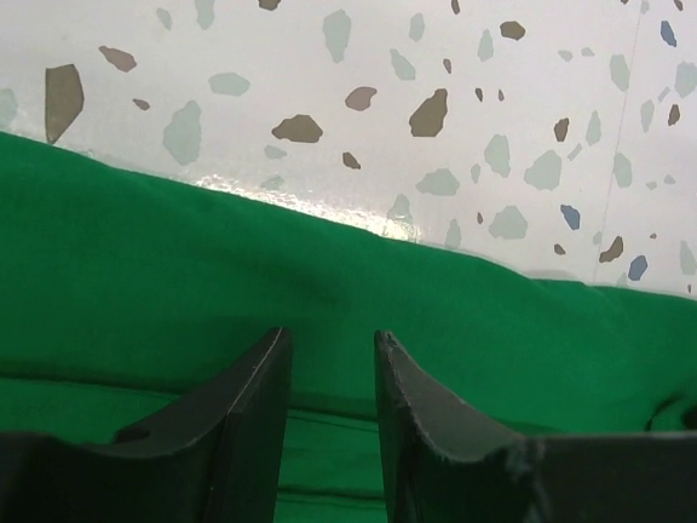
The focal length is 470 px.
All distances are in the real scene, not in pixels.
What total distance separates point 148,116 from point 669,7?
0.269 meters

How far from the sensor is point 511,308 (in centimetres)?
20.7

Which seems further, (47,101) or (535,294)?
(535,294)

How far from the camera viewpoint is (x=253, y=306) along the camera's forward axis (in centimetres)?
17.1

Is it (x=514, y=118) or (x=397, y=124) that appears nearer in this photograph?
(x=397, y=124)

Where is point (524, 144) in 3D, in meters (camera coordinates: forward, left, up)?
(0.218, -0.082, 0.055)

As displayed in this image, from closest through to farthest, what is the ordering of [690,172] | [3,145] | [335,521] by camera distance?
[3,145] → [335,521] → [690,172]

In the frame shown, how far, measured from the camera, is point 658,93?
0.248 meters

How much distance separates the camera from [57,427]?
0.502 feet

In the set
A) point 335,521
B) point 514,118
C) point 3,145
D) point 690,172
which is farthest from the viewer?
point 690,172

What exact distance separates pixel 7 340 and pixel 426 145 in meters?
0.166

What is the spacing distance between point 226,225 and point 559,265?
0.163 m

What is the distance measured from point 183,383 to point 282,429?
0.055 m

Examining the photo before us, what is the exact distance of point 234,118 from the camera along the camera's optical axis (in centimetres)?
17.1

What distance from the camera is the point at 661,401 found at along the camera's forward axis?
247 mm

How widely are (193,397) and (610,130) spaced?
0.784 ft

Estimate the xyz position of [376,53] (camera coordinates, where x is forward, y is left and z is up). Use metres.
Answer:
(0.189, -0.012, 0.084)

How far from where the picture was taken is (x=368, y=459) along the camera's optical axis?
0.193 meters

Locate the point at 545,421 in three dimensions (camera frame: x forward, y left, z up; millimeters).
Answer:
(221, -93, -76)

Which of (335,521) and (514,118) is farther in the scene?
(514,118)

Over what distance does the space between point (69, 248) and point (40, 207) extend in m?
0.015

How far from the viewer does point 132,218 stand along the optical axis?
153 millimetres

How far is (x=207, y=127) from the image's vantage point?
168 mm
